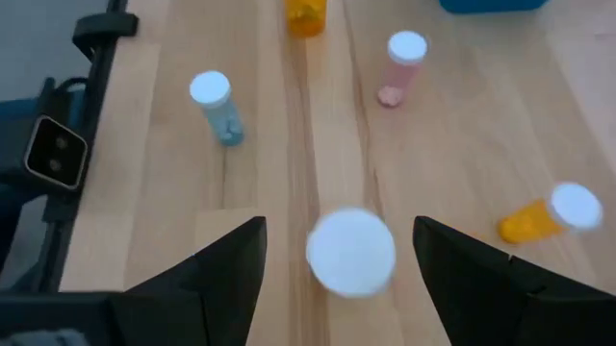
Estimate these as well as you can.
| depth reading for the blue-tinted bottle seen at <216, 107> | 8.1 inches |
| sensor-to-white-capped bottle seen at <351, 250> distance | 6.2 inches |
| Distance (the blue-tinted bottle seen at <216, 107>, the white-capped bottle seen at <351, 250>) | 5.0 inches |
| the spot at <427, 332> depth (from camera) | 7.8 inches |
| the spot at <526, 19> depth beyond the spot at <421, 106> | 1.6 inches |
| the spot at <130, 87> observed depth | 11.0 inches |
